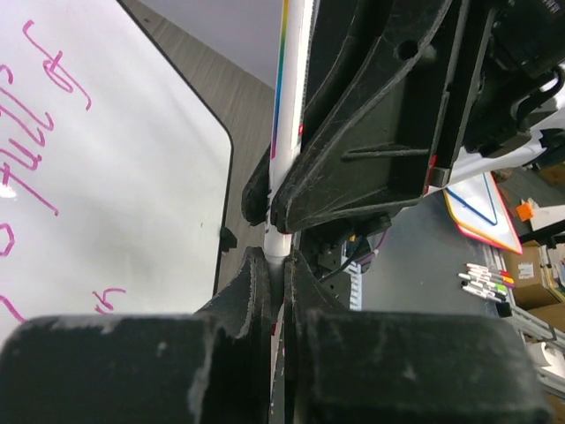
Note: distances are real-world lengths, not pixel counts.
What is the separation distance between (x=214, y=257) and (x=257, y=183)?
0.27 metres

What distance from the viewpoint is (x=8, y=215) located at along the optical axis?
194mm

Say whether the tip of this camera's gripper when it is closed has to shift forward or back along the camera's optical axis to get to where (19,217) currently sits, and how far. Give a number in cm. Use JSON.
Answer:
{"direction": "forward", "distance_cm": 5.1}

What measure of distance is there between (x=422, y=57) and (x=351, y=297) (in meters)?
0.41

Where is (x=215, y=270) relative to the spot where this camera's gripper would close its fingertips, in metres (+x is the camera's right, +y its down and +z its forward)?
(-0.069, 0.043, 0.222)

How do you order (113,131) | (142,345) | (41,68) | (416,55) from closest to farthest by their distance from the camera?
1. (142,345)
2. (416,55)
3. (41,68)
4. (113,131)

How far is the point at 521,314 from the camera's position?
2.367 feet

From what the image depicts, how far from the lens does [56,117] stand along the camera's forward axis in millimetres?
236

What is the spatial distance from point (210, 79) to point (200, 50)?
62 millimetres

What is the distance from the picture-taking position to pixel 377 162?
0.14m

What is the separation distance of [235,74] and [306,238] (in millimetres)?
311

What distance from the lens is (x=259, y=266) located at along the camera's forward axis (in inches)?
4.65

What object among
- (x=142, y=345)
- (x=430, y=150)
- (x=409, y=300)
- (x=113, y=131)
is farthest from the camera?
(x=409, y=300)

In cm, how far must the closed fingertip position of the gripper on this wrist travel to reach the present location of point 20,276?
15.3

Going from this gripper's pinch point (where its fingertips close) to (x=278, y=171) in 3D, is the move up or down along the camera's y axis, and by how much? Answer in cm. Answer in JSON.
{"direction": "up", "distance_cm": 3.3}

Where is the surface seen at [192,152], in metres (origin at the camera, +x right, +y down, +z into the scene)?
(-0.098, -0.067, 0.377)

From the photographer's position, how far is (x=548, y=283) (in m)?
2.06

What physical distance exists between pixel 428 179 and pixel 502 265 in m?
0.82

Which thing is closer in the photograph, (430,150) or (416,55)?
(416,55)

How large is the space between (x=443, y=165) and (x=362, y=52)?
2.51 inches

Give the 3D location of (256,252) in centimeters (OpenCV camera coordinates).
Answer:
(-1.1, 1.5, 13.6)

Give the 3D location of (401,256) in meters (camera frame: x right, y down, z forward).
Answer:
(0.209, 0.076, 0.614)

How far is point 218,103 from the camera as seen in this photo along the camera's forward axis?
0.53 m

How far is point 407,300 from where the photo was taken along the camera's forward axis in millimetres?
568

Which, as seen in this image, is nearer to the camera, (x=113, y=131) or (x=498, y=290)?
(x=113, y=131)

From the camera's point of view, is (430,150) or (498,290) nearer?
(430,150)

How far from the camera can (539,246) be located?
2.30 meters
